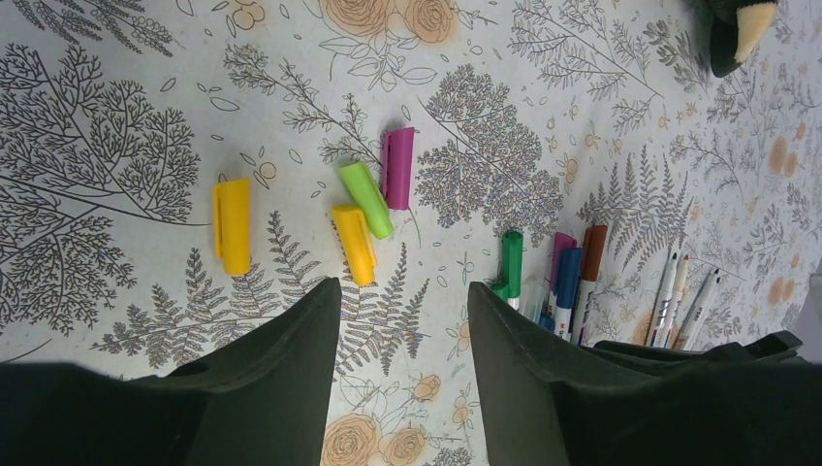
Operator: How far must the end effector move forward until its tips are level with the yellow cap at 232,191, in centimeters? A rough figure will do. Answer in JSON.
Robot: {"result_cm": 4}
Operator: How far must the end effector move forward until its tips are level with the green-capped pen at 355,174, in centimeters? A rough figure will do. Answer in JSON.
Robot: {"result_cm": 7}
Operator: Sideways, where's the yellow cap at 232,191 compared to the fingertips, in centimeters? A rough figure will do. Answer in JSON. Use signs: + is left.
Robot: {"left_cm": 7}
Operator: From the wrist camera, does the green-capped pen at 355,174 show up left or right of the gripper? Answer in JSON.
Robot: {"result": "left"}
